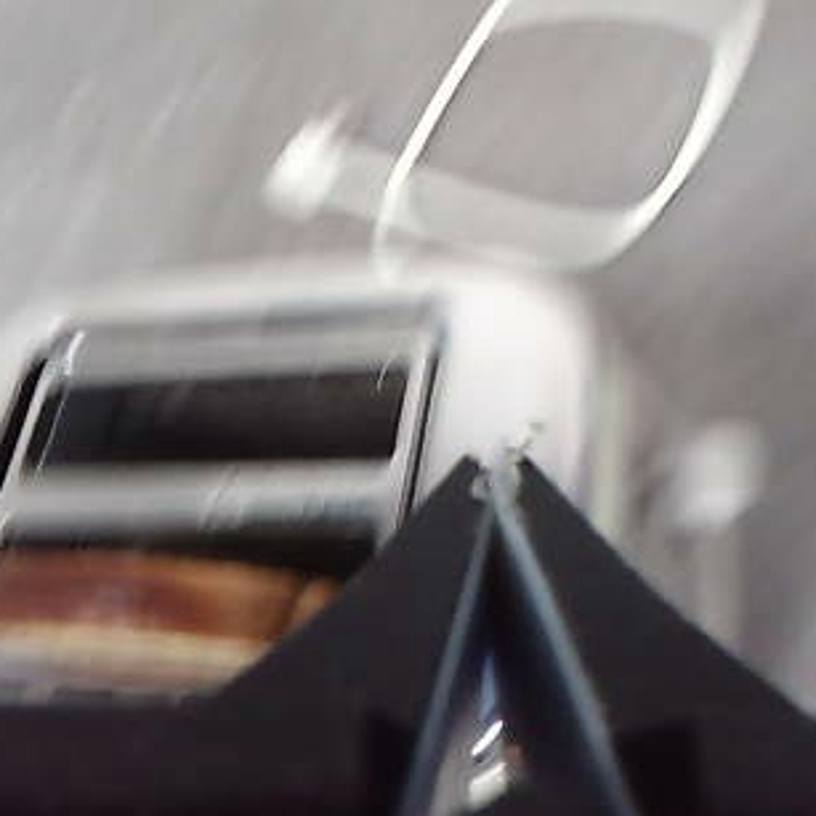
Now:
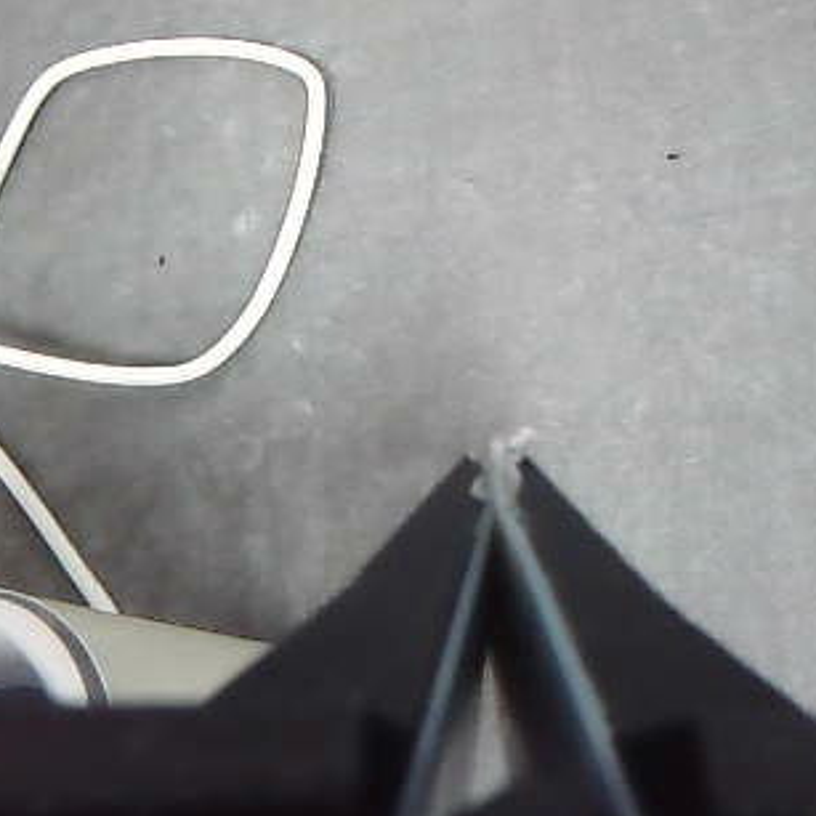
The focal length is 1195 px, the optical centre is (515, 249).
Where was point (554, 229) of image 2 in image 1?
out of view
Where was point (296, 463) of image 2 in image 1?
[699, 308]
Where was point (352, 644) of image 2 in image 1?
on the gripper
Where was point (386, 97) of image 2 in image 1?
[808, 17]
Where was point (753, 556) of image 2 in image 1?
out of view
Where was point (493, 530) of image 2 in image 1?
on the gripper
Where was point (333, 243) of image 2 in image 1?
[748, 133]
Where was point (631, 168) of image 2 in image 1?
out of view
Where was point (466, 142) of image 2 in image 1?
out of view
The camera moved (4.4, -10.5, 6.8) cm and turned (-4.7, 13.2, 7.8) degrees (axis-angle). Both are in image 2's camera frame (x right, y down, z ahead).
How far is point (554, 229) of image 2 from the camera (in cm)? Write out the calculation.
Same point in image 1: out of view, so can't triangulate
Depth ≈ 48.2 cm
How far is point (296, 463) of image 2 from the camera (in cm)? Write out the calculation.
Same point in image 1: (699, 308)
Lens distortion: small
Corrected for the turn = (699, 308) rotated by (4.7, -13.2, -7.8) degrees = (422, 203)
Parallax in y = 203 - 463 = -260 px
Pixels from centre = 203 - 249 = -46 px
Depth = (focal length × move down - pixels from centre × move ahead) / parallax = (1195 × (-10.5) - (-46) × 6.8) / (-260) = (-12547.5 - (-312.8)) / (-260) = -12234.7 / (-260) = 47.1 cm
